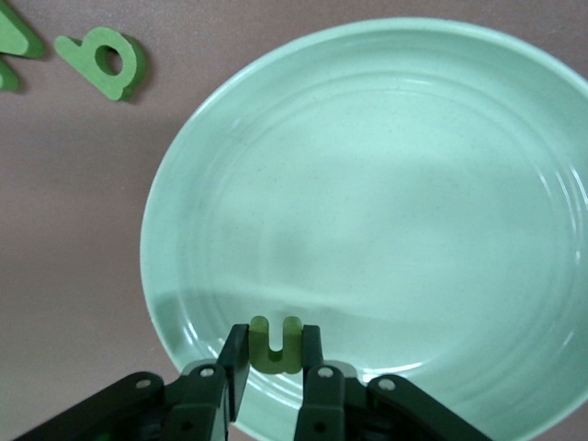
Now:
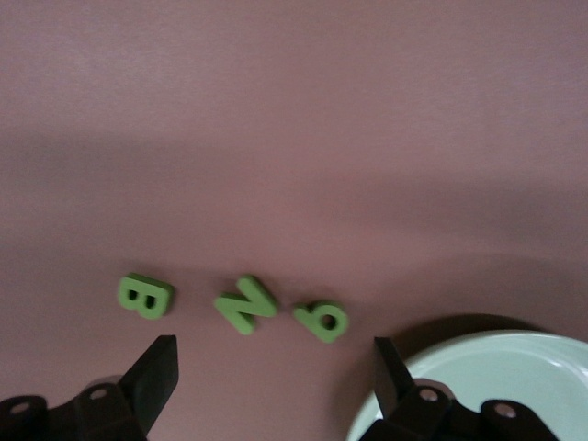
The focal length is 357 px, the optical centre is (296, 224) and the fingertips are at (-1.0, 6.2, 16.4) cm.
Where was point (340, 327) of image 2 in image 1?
[127, 69]
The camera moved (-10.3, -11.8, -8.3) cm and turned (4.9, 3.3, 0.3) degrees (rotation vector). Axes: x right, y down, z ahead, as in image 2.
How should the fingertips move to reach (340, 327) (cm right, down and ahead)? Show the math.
Same point in image 1: (127, 69)
Lens distortion: small
Without the rotation = (127, 69) rotated by (-4.9, -3.3, -0.3) degrees = (106, 101)
Shift in x = 106 - 340 = -234 px
Pixels from centre = 106 - 296 = -190 px
Depth = (focal length · move right - pixels from centre · move ahead) / shift = (357 · (-10.3) - (-190) · (-8.3)) / (-234) = (-3677.1 - 1577) / (-234) = -5254.1 / (-234) = 22.5 cm
Right of the camera = (x - centre x) · depth / focal length = (340 - 296) · 22.5 / 357 = 2.8 cm
Down from the camera = (y - centre y) · depth / focal length = (327 - 224) · 22.5 / 357 = 6.5 cm
From the fingertips = (right, down, depth) - fingertips = (2.8, 6.5, 22.5) - (-1.0, 6.2, 16.4) = (3.8, 0.3, 6.1) cm
Between the fingers? no
